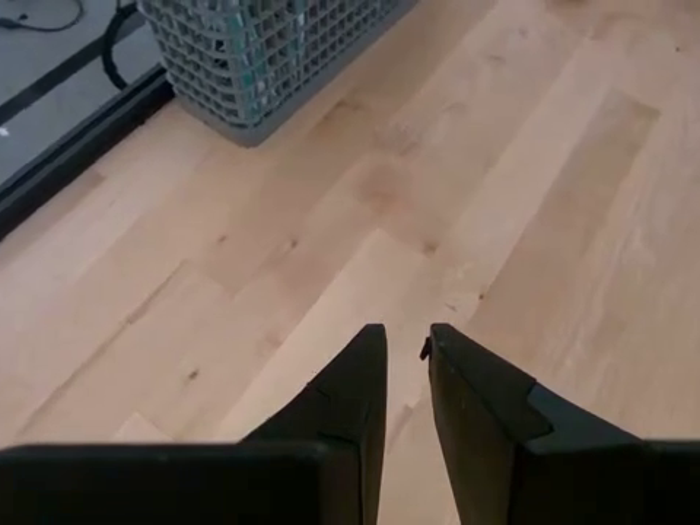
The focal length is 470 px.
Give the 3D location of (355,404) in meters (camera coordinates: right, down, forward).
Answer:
(0.001, 0.020, 0.067)

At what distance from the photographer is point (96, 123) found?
0.374 metres

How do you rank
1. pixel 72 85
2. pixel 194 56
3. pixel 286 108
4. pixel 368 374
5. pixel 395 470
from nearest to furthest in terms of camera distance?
pixel 368 374 < pixel 395 470 < pixel 194 56 < pixel 286 108 < pixel 72 85

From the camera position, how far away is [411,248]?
0.343 m

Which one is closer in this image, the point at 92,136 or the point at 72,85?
the point at 92,136

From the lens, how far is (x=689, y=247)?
0.350 meters

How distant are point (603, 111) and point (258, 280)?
33.3cm

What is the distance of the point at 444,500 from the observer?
26.9 cm

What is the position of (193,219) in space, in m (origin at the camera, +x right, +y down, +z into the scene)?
(-0.114, -0.031, 0.350)

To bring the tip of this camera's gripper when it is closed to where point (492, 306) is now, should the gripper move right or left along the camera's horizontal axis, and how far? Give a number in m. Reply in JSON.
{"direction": "right", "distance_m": 0.085}

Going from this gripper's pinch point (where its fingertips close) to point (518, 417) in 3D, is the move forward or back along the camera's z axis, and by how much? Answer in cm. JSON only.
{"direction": "back", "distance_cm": 4.6}

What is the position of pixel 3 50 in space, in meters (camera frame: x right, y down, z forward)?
(-1.106, -0.678, 1.544)

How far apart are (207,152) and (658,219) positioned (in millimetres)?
359

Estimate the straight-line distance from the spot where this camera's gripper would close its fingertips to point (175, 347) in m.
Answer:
0.237

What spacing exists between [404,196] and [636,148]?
0.209 metres

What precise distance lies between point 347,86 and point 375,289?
19.3cm

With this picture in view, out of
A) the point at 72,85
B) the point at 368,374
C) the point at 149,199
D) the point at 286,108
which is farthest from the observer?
the point at 72,85

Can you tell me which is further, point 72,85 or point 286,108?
point 72,85

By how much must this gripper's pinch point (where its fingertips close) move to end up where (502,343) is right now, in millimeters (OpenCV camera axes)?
(88, 34, 203)

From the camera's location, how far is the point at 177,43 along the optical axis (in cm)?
33.3

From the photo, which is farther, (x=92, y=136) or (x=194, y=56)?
(x=92, y=136)

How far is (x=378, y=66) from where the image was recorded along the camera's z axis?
1.400ft

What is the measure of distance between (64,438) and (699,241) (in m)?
0.459

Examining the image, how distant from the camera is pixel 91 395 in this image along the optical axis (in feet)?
0.957

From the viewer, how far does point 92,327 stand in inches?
12.27

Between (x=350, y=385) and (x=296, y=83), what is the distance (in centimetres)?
34.7

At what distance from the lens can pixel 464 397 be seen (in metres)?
0.077
